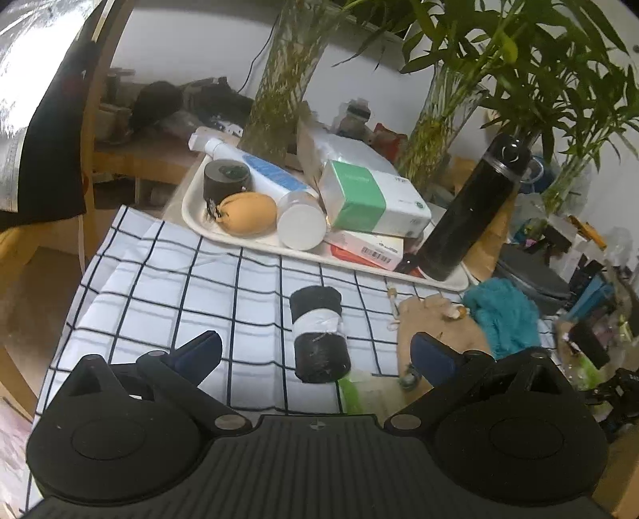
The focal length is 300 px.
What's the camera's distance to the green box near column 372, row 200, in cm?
33.9

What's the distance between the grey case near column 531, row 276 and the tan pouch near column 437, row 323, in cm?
27.9

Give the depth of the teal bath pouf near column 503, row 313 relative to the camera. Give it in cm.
27.7

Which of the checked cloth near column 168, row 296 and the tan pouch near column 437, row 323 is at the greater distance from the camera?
tan pouch

